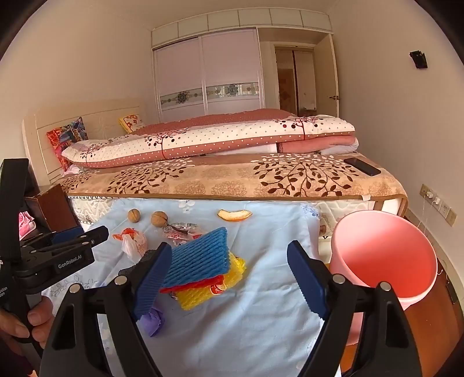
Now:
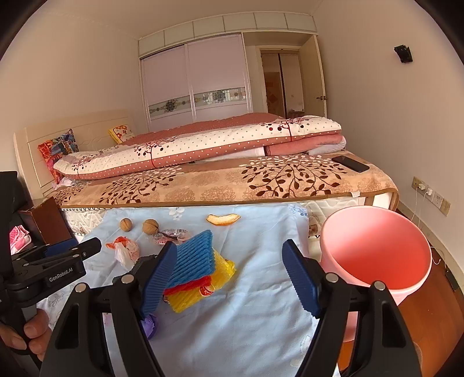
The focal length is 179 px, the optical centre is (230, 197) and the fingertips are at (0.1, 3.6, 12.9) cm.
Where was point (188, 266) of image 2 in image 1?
[202, 264]
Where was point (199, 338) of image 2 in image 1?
[206, 336]
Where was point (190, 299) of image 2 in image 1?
[200, 297]
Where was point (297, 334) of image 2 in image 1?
[305, 336]
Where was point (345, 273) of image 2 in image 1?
[353, 276]
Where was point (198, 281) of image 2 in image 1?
[211, 279]
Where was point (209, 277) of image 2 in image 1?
[222, 276]
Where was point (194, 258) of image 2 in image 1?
[208, 256]
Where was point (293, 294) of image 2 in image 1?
[301, 295]
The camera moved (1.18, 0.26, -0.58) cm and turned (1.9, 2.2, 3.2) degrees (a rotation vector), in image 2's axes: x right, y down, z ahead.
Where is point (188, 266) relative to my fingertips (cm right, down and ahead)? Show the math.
In image 1: (202, 264)
Lens distortion: small
Corrected for the turn = (202, 264) rotated by (-1.9, -2.2, -3.2) degrees = (199, 273)
Disparity in x = 199 - 188 = 11 px
Pixels from centre = 199 - 230 = -31 px
Depth = (focal length × move right - pixels from centre × move ahead) / disparity = (179 × 1.18 - (-31) × (-0.58)) / 11 = (211.22 - 17.98) / 11 = 193.24 / 11 = 17.6 cm
Right of the camera ≈ -4.4 cm
Down from the camera ≈ 7.3 cm
From the fingertips = (right, down, depth) - fingertips = (-4.4, 7.3, 17.6) - (0.1, 3.6, 12.9) = (-4.5, 3.7, 4.7) cm
Would the fingertips close on that exact spot? no
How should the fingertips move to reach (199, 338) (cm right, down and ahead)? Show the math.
In image 1: (206, 336)
Lens distortion: too large to triangulate
Estimated depth ≈ 16.1 cm
Right of the camera ≈ -3.7 cm
Down from the camera ≈ 16.7 cm
From the fingertips = (right, down, depth) - fingertips = (-3.7, 16.7, 16.1) - (0.1, 3.6, 12.9) = (-3.8, 13.1, 3.2) cm
Would the fingertips close on that exact spot? no
